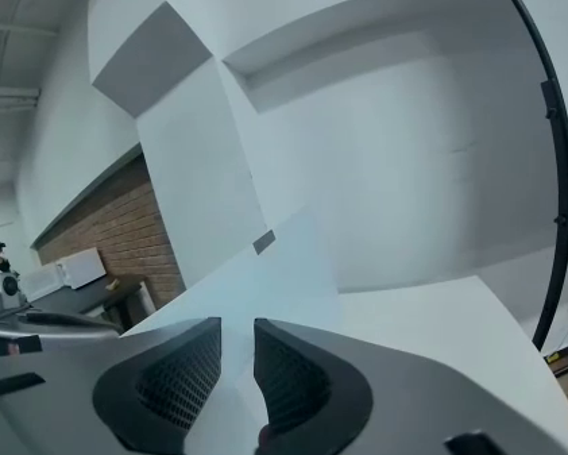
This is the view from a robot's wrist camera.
Measured from the camera, point (409, 164) is 57.0 cm away.
As the crow flies, point (174, 159) to point (406, 295) is 76.3 cm.
The camera depth at point (62, 105) is 78.8 cm.
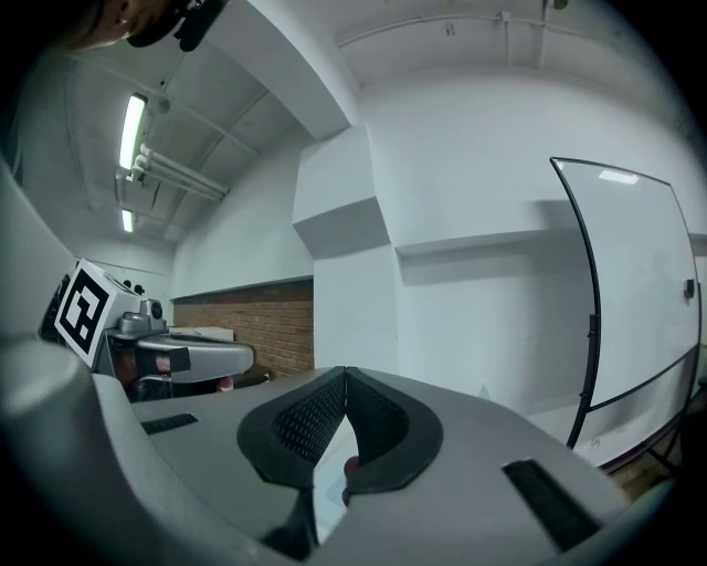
Measured from the camera, point (286, 234) is 105.4 cm away.
As the crow flies, point (463, 251) to point (286, 234) is 103.9 cm.
The camera depth at point (297, 343) is 107.5 cm.
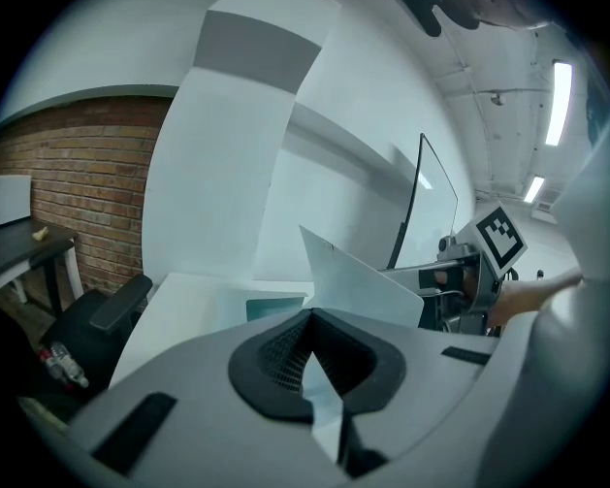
Measured from the camera, point (401, 249) is 73.2 cm away.
As the crow flies, point (298, 287) to point (421, 249) is 91.6 cm.
The camera depth at point (386, 262) is 122.3 cm.
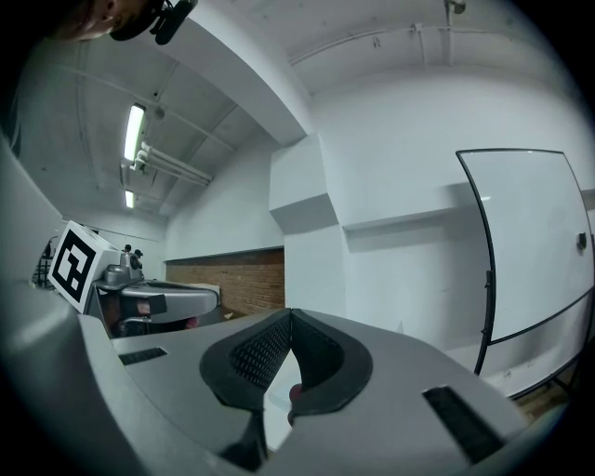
Measured from the camera, point (206, 140) is 171.8 cm away.
As the crow flies, point (416, 245) to point (201, 186) is 336.1 cm.
The camera depth at point (393, 281) is 72.8 cm.
